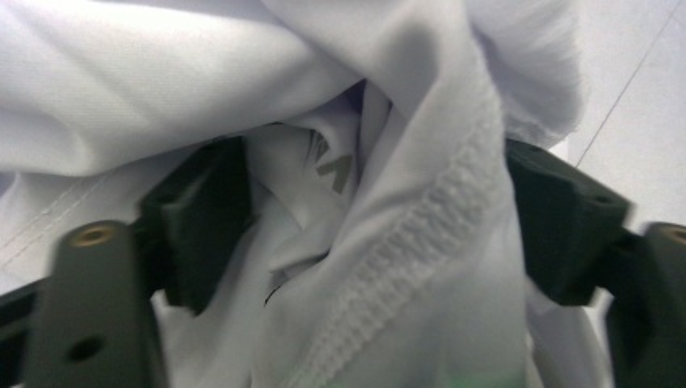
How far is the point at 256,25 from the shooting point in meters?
0.050

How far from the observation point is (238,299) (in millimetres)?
87

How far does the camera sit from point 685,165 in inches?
4.99

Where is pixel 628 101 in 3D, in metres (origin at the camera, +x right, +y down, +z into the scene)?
(0.105, -0.034, 0.129)

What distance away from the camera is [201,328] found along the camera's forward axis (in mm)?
89

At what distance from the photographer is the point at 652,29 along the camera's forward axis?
0.137m

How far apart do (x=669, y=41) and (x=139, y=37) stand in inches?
7.22

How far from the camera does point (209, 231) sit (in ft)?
0.221

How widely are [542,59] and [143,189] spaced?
9.1 centimetres

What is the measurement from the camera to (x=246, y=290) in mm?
87

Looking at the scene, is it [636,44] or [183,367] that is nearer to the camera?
[183,367]

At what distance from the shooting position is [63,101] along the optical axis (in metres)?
0.047

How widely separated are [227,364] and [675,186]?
160 millimetres

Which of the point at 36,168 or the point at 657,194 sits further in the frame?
the point at 657,194

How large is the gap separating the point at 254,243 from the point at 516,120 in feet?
0.225

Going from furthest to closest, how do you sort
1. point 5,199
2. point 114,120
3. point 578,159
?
point 578,159, point 5,199, point 114,120

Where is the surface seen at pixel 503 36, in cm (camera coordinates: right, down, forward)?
(2.9, -2.9, 6.3)
